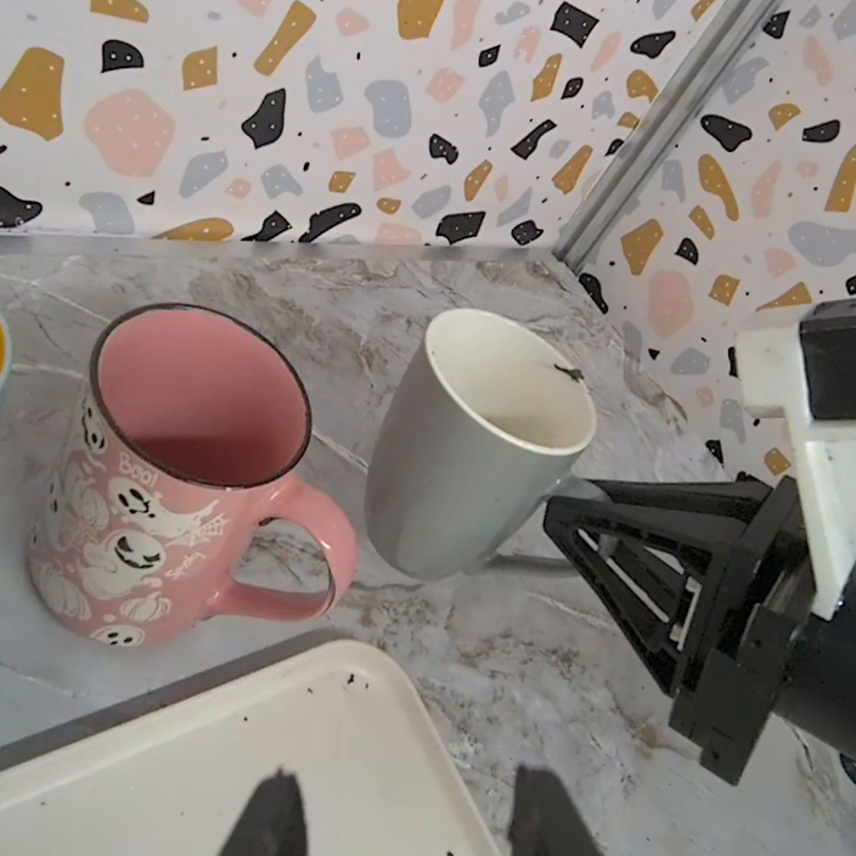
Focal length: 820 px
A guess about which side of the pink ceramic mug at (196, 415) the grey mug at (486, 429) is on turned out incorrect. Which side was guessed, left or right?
left

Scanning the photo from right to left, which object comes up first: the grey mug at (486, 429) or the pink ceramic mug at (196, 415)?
the grey mug

